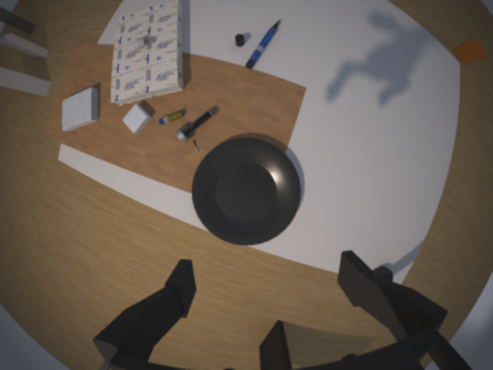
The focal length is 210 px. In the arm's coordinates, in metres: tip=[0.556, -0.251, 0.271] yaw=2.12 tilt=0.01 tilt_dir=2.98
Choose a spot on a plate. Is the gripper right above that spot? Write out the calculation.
Plate: at (246, 191)
Going straight down, the gripper lands at: (253, 194)
Error right in the image ≈ -0.015 m
Error up in the image ≈ 0.006 m
Image right, in the arm's axes = (cos(yaw), sin(yaw)) = (cos(2.12), sin(2.12)) = (-0.522, 0.853)
Image up, in the arm's axes = (-sin(yaw), cos(yaw)) = (-0.853, -0.522)
Move = error right * image right + error up * image up = -0.015 * (-0.522, 0.853) + 0.006 * (-0.853, -0.522) = (0.003, -0.016) m
Target = tip + move = (0.556, -0.251) + (0.003, -0.016) = (0.559, -0.267) m
Length of the move = sqrt(0.003^2 + (-0.016)^2) = 0.016 m
Lined up (within 0.02 m)? 0.016 < 0.02, so yes
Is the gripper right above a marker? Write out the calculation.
Marker: at (261, 45)
Going straight down, the gripper lands at: (253, 194)
Error right in the image ≈ 0.029 m
Error up in the image ≈ 0.302 m
Image right, in the arm's axes = (cos(yaw), sin(yaw)) = (cos(2.12), sin(2.12)) = (-0.522, 0.853)
Image up, in the arm's axes = (-sin(yaw), cos(yaw)) = (-0.853, -0.522)
Move = error right * image right + error up * image up = 0.029 * (-0.522, 0.853) + 0.302 * (-0.853, -0.522) = (-0.273, -0.133) m
Target = tip + move = (0.556, -0.251) + (-0.273, -0.133) = (0.283, -0.384) m
Length of the move = sqrt((-0.273)^2 + (-0.133)^2) = 0.304 m
Lined up (within 0.02 m)? 0.304 >= 0.02, so no
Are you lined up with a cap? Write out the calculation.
Cap: at (239, 40)
Going straight down, the gripper lands at: (253, 194)
Error right in the image ≈ -0.014 m
Error up in the image ≈ 0.311 m
Image right, in the arm's axes = (cos(yaw), sin(yaw)) = (cos(2.12), sin(2.12)) = (-0.522, 0.853)
Image up, in the arm's axes = (-sin(yaw), cos(yaw)) = (-0.853, -0.522)
Move = error right * image right + error up * image up = -0.014 * (-0.522, 0.853) + 0.311 * (-0.853, -0.522) = (-0.258, -0.174) m
Target = tip + move = (0.556, -0.251) + (-0.258, -0.174) = (0.298, -0.425) m
Length of the move = sqrt((-0.258)^2 + (-0.174)^2) = 0.311 m
Lined up (within 0.02 m)? 0.311 >= 0.02, so no
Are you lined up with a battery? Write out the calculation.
Battery: at (170, 117)
Going straight down, the gripper lands at: (253, 194)
Error right in the image ≈ -0.156 m
Error up in the image ≈ 0.160 m
Image right, in the arm's axes = (cos(yaw), sin(yaw)) = (cos(2.12), sin(2.12)) = (-0.522, 0.853)
Image up, in the arm's axes = (-sin(yaw), cos(yaw)) = (-0.853, -0.522)
Move = error right * image right + error up * image up = -0.156 * (-0.522, 0.853) + 0.160 * (-0.853, -0.522) = (-0.055, -0.217) m
Target = tip + move = (0.556, -0.251) + (-0.055, -0.217) = (0.501, -0.468) m
Length of the move = sqrt((-0.055)^2 + (-0.217)^2) = 0.224 m
Lined up (within 0.02 m)? 0.224 >= 0.02, so no
